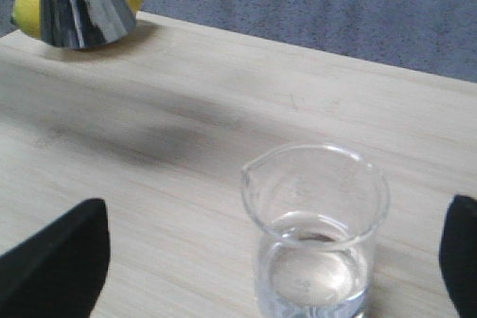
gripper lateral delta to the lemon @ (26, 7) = 17.5 cm left.
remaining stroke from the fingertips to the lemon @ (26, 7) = 23.0 cm.
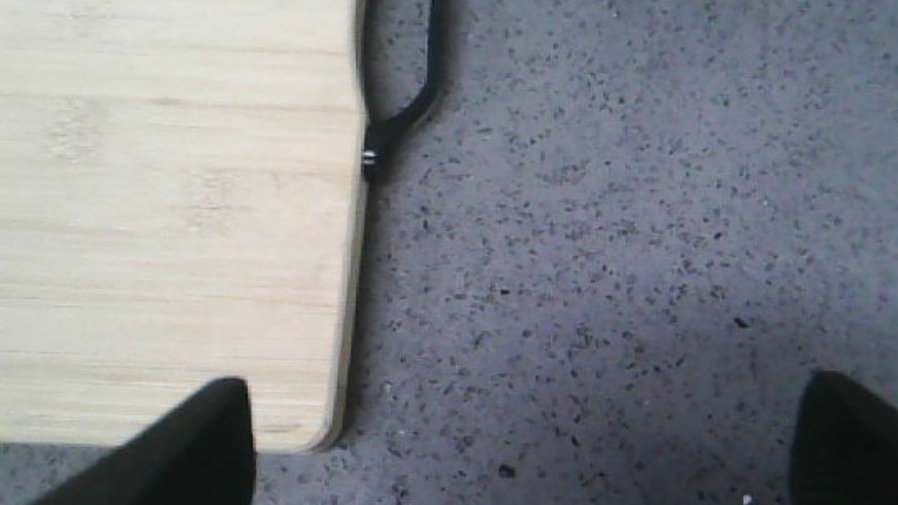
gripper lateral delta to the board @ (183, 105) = 10.6 cm left.
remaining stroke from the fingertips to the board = 14.7 cm.
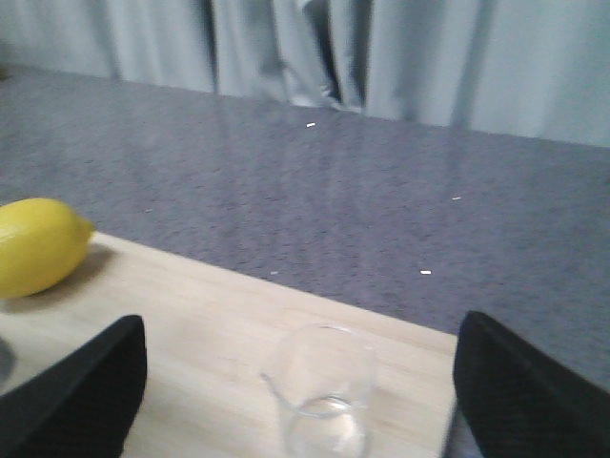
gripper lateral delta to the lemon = 17.6 cm left.
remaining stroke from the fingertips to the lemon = 19.8 cm.
